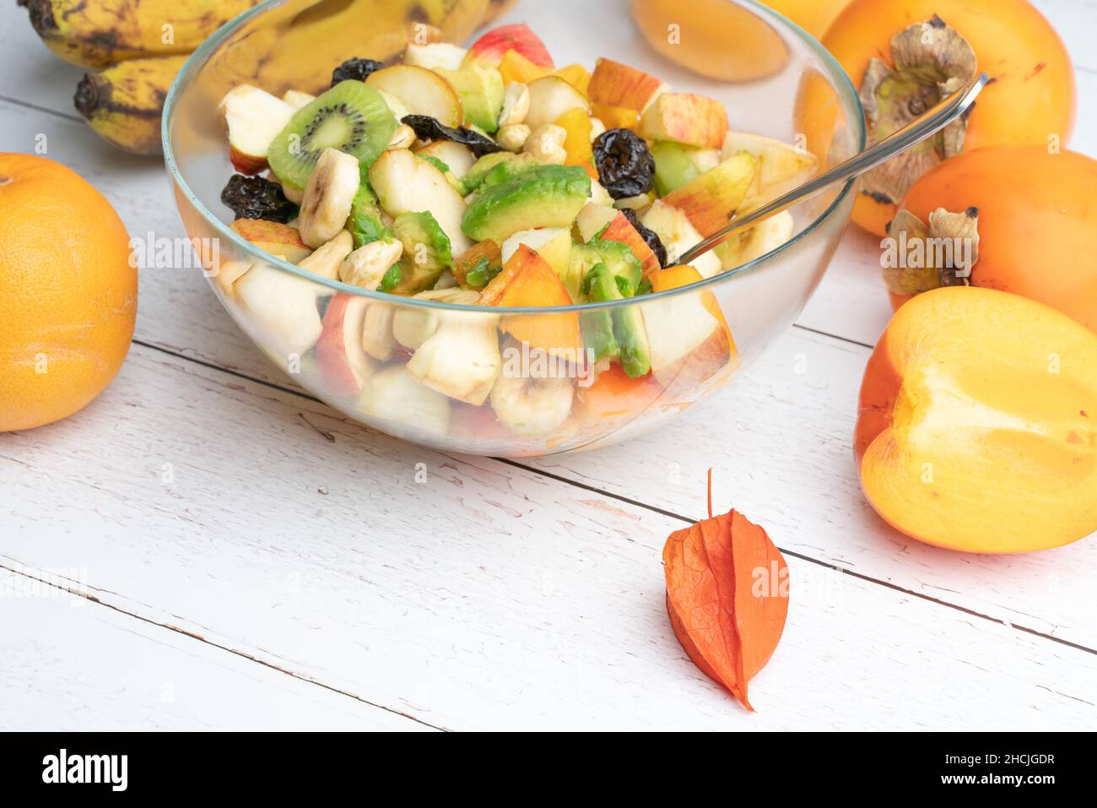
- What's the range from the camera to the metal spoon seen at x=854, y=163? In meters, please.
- Maybe 0.505 m.
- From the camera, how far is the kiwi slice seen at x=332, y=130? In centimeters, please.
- Roughly 53.8 cm.
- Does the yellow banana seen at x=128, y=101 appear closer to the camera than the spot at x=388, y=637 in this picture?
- No.
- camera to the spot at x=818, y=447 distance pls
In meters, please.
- About 0.545 m.
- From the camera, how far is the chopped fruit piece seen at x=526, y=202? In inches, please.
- Somewhere near 19.5 in.
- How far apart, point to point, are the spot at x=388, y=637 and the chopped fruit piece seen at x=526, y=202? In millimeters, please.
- Around 130 mm, point to point.
